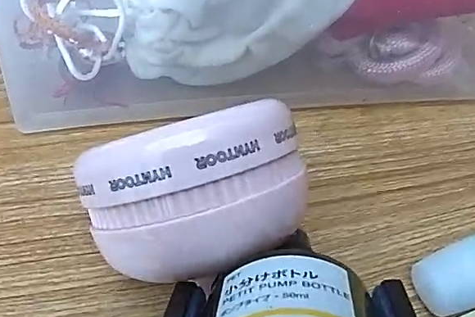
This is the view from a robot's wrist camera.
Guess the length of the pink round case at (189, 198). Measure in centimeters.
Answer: 5.4 centimeters
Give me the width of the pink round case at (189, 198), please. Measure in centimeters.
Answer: 3.5 centimeters
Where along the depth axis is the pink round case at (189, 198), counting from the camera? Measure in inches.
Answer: 4.3 inches
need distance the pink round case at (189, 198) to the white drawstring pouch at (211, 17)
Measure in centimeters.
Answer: 8.6 centimeters
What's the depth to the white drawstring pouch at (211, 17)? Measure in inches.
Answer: 6.7 inches
